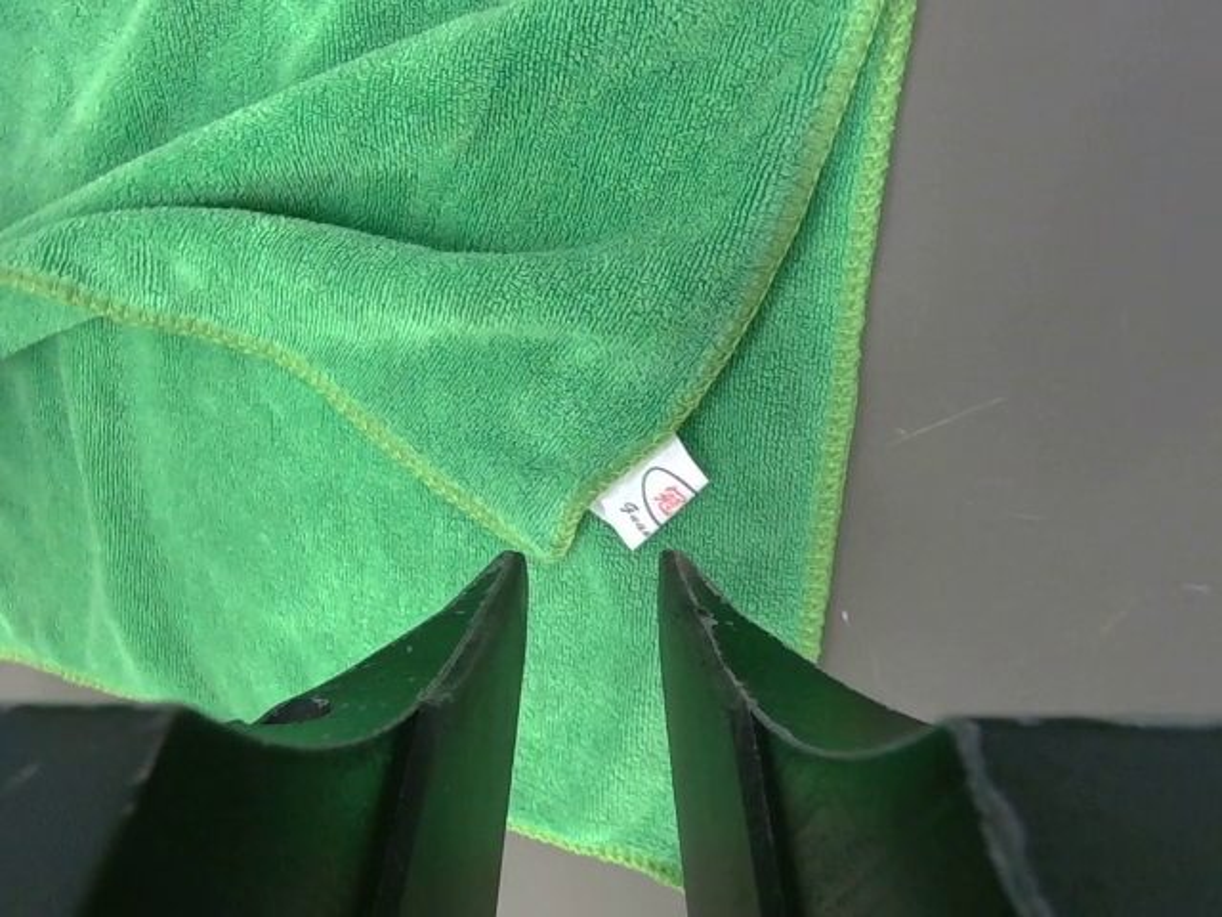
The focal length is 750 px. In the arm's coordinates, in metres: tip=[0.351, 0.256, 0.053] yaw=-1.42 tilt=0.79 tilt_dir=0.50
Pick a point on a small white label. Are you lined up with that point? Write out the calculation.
Small white label: at (638, 505)
Spot straight below the gripper: (636, 532)
Offset right in the picture ≈ 0.001 m
Offset up in the picture ≈ 0.007 m
Picture right, in the arm's axes = (cos(yaw), sin(yaw)) = (cos(-1.42), sin(-1.42)) = (0.150, -0.989)
Picture up, in the arm's axes = (-sin(yaw), cos(yaw)) = (0.989, 0.150)
Move = offset right × picture right + offset up × picture up = 0.001 × (0.150, -0.989) + 0.007 × (0.989, 0.150) = (0.007, 0.000) m
New position = tip + move = (0.351, 0.256) + (0.007, 0.000) = (0.358, 0.256) m
Distance to move = √(0.007² + 0.000²) = 0.007 m
Lined up (within 0.02 m)? 0.007 < 0.02, so yes
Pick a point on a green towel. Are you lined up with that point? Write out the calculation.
Green towel: at (371, 276)
Spot straight below the gripper: (636, 532)
Offset right in the picture ≈ -0.055 m
Offset up in the picture ≈ 0.059 m
Picture right, in the arm's axes = (cos(yaw), sin(yaw)) = (cos(-1.42), sin(-1.42)) = (0.150, -0.989)
Picture up, in the arm's axes = (-sin(yaw), cos(yaw)) = (0.989, 0.150)
Move = offset right × picture right + offset up × picture up = -0.055 × (0.150, -0.989) + 0.059 × (0.989, 0.150) = (0.050, 0.063) m
New position = tip + move = (0.351, 0.256) + (0.050, 0.063) = (0.401, 0.319) m
Distance to move = √(0.050² + 0.063²) = 0.080 m
Lined up (within 0.02 m)? 0.080 ≥ 0.02, so no
